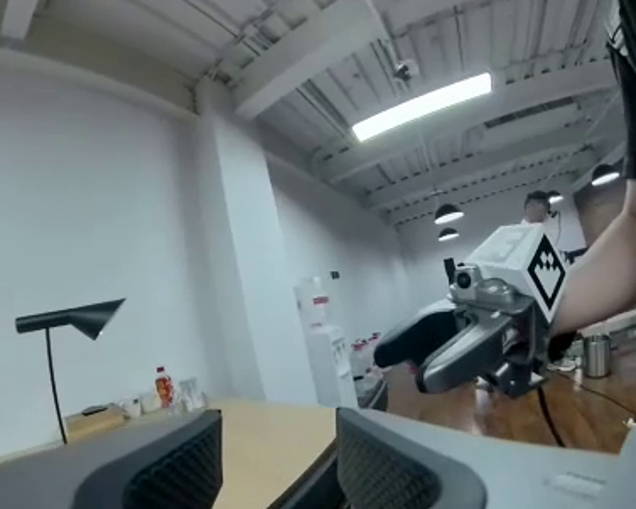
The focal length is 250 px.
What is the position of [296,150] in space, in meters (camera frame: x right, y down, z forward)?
(-0.255, -1.310, 3.101)

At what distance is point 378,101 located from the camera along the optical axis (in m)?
2.715

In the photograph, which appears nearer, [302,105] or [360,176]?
[302,105]

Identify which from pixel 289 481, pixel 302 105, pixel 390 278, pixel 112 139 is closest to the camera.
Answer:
pixel 289 481

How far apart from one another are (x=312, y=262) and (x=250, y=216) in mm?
1226

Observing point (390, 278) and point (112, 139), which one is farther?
point (390, 278)

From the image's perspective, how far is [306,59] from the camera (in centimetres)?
158.4

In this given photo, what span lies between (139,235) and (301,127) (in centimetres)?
231.2

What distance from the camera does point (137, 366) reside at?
38.87 inches

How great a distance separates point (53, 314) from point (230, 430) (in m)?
0.650

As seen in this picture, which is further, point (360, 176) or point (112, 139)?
point (360, 176)

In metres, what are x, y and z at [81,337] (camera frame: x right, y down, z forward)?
(-1.048, 0.354, 0.803)

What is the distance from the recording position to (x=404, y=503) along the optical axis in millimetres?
59

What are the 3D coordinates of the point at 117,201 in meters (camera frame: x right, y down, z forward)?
(-1.077, -0.320, 1.126)

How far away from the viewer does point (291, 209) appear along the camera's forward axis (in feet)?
8.876

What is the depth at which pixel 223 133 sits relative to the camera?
171.1 centimetres

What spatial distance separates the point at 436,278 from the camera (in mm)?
5523

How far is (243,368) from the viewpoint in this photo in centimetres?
139.4

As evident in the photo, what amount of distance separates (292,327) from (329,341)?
460mm

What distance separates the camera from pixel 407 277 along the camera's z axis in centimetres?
578.9

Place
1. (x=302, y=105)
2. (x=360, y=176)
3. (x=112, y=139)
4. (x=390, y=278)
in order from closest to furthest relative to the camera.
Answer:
(x=112, y=139)
(x=302, y=105)
(x=360, y=176)
(x=390, y=278)

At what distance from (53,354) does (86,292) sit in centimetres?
32.7

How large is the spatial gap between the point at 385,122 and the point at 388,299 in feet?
12.362
